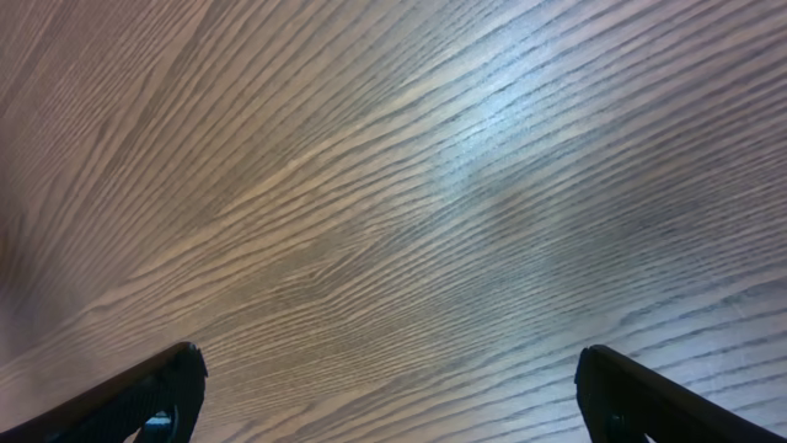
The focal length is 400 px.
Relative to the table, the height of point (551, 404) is 0.0 centimeters.
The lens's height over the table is 22.2 centimeters.
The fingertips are 14.5 centimeters off the table.
